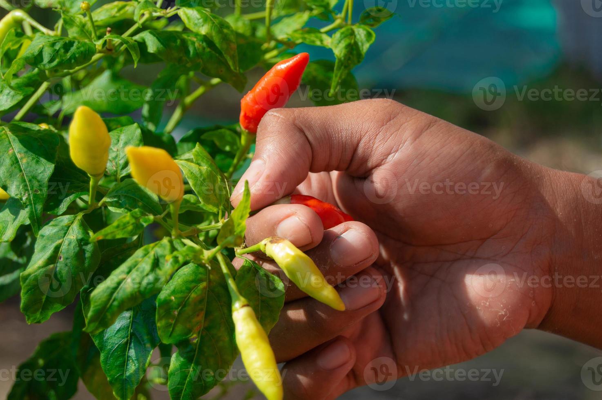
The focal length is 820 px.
less depth (the red chili pepper at (x=272, y=91) vs the green leaf at (x=205, y=346)): the green leaf
less depth (the yellow chili pepper at (x=302, y=271) vs the spot at pixel (x=75, y=27)): the yellow chili pepper at (x=302, y=271)
less depth (the spot at pixel (x=294, y=152) vs the spot at pixel (x=592, y=320)): the spot at pixel (x=294, y=152)
distance camera to the spot at pixel (x=556, y=237): 0.378 metres
the green leaf at (x=205, y=346) → the red chili pepper at (x=272, y=91) length: 0.105 metres
